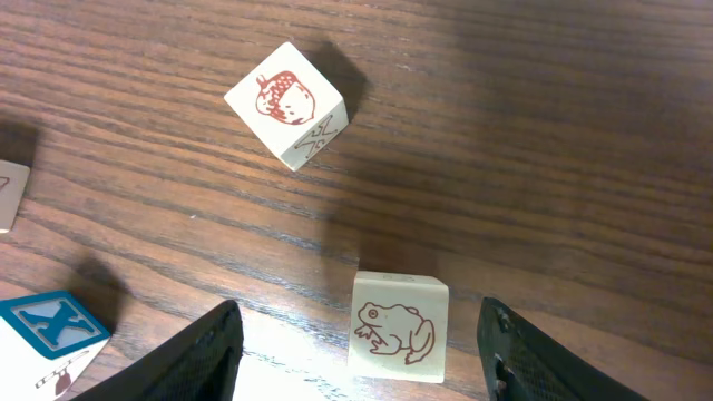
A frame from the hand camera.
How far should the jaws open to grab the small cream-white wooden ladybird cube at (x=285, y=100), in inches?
1.4 inches
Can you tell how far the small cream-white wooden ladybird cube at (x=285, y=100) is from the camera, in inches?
4.8 inches
